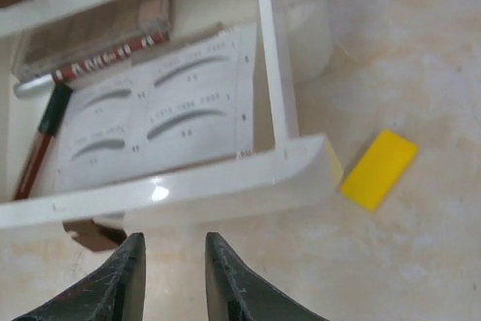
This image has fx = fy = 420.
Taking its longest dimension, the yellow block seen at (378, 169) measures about 5.2 centimeters.
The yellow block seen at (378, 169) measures 2.8 centimeters across.
